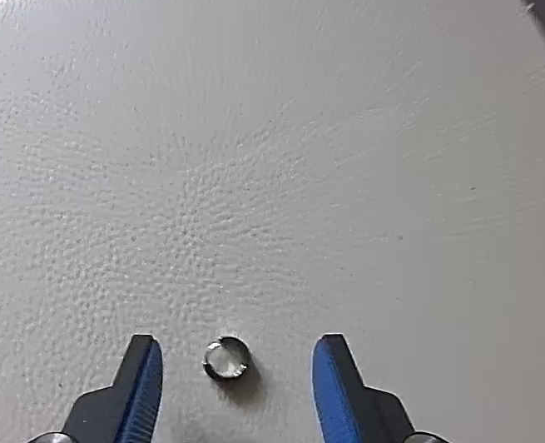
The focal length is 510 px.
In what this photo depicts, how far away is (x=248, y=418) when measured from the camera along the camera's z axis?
5.27 inches

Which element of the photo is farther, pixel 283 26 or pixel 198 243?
pixel 283 26

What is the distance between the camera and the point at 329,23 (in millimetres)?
167

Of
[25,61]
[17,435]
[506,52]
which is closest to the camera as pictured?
[17,435]

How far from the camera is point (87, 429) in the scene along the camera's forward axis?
0.080 metres

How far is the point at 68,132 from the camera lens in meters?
0.143

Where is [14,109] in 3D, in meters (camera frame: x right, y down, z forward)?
(-0.079, -0.035, 0.141)

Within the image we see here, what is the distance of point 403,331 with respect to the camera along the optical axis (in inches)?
5.79

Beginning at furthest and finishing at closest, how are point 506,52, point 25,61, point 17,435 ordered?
1. point 506,52
2. point 25,61
3. point 17,435

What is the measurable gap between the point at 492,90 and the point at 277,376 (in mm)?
125

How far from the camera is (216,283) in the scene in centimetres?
14.1

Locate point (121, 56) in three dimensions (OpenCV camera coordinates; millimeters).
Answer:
(-47, -52, 151)

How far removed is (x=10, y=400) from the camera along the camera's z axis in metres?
0.123

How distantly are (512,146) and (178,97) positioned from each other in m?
0.116

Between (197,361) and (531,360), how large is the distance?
0.108 m

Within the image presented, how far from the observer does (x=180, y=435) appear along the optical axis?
13.0cm

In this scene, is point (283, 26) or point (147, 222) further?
point (283, 26)

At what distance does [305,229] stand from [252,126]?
3.5 cm

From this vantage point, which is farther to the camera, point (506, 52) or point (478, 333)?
point (506, 52)

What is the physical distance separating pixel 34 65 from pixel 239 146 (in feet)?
0.235

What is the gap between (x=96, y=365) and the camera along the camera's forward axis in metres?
0.130

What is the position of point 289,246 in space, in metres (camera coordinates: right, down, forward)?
(0.005, 0.007, 0.147)

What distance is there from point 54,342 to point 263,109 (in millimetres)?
92
